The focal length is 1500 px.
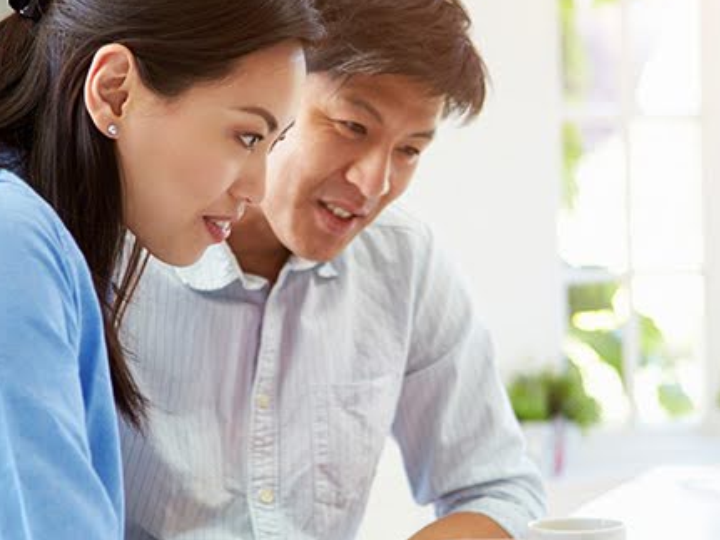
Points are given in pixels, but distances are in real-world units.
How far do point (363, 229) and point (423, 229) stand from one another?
128mm

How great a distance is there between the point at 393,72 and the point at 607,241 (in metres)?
3.18

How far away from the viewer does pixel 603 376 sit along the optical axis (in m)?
4.86

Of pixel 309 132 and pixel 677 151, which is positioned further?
pixel 677 151

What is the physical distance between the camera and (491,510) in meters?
1.92

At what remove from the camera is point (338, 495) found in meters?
1.88

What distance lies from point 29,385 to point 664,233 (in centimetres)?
410

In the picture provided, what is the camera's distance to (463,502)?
6.55 feet

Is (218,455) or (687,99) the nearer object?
(218,455)

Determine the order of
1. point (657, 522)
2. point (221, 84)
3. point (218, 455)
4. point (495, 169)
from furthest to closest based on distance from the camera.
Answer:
point (495, 169), point (657, 522), point (218, 455), point (221, 84)

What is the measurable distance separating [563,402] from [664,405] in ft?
1.64

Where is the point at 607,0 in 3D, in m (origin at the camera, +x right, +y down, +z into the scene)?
(0.80, -0.87, 4.86)

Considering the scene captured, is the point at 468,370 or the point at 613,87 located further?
the point at 613,87

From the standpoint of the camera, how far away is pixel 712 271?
193 inches

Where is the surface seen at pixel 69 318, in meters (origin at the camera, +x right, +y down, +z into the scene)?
(-0.21, 0.03, 1.08)

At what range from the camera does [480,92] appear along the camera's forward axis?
189 cm

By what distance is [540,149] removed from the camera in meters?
4.66

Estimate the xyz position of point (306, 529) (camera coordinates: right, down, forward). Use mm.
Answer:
(-66, 320, 1849)

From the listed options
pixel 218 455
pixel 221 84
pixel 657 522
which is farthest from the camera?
pixel 657 522

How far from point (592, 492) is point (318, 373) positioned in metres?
2.68

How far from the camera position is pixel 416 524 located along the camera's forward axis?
3.83 metres

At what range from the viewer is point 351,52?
179cm

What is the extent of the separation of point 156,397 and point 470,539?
405mm
